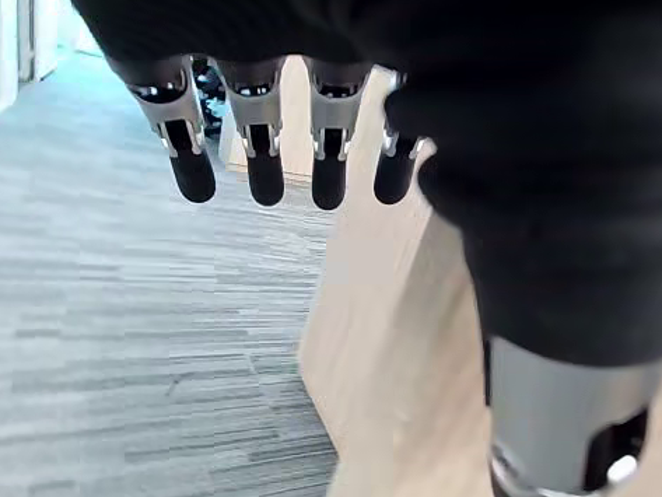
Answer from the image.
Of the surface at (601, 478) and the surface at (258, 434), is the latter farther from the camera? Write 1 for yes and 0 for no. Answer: 1
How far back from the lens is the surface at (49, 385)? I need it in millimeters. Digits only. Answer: 944
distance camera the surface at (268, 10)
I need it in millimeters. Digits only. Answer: 67
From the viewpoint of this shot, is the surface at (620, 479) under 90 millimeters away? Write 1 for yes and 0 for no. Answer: 1
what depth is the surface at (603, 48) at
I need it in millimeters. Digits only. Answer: 43
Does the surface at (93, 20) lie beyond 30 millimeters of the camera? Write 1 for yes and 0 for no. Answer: 1
